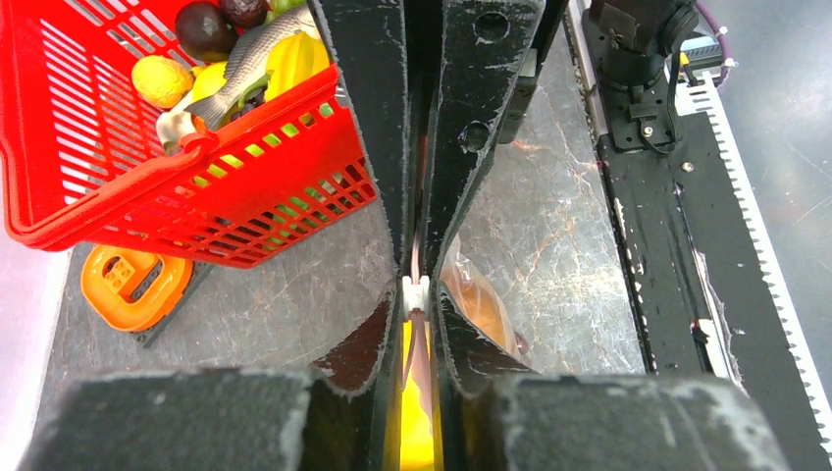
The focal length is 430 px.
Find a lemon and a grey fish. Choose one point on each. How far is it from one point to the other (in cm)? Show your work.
Lemon: pixel (163, 78), depth ~ 48.3 cm
Grey fish: pixel (258, 39), depth ~ 46.3 cm
Gap across the image ~ 12.3 cm
Depth gap = 48.3 - 46.3 = 2.0 cm
Total distance = sqrt(gap across the image**2 + depth gap**2) = sqrt(12.3**2 + 2.0**2) = 12.5 cm
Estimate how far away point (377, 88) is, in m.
0.112
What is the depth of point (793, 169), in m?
0.417
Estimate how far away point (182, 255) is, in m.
0.403
